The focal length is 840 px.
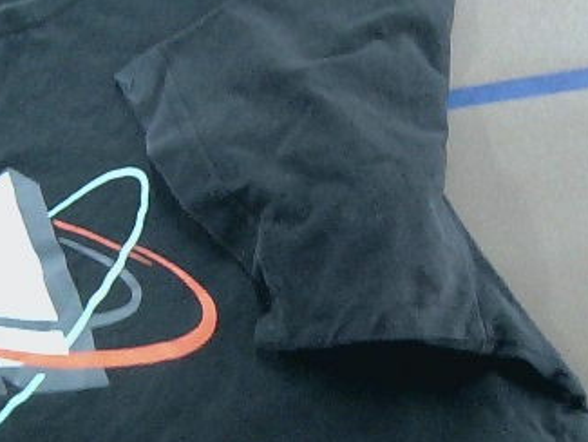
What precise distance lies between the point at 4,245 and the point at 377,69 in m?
0.20

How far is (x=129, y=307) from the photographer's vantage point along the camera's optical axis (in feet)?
1.30

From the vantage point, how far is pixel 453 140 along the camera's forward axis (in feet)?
1.24

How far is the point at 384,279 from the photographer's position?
0.34 meters

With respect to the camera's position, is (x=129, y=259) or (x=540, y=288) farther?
(x=129, y=259)

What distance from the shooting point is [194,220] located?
15.74 inches

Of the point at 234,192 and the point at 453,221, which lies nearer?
the point at 453,221

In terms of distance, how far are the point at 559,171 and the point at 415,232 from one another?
0.07 m

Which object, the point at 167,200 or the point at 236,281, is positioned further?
the point at 167,200

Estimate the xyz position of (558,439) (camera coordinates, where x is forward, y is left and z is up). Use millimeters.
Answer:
(315, -103, -85)

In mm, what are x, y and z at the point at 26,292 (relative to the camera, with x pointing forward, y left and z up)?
(412, 127, -35)

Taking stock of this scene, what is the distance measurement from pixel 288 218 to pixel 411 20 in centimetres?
11.0

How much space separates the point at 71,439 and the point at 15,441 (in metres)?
0.03

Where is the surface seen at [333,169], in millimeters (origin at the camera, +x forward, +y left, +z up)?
(373, -18, 23)

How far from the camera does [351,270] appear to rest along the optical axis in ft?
1.16

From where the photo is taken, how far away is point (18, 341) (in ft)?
1.32

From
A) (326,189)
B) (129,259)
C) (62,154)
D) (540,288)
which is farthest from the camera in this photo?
(62,154)

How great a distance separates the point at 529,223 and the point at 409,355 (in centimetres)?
7.7

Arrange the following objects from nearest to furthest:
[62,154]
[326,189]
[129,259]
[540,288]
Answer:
[540,288], [326,189], [129,259], [62,154]

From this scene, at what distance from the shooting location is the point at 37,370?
1.300 ft

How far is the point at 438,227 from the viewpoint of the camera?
1.149 ft

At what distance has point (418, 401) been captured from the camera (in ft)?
1.11

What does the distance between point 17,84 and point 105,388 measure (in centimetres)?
17.7
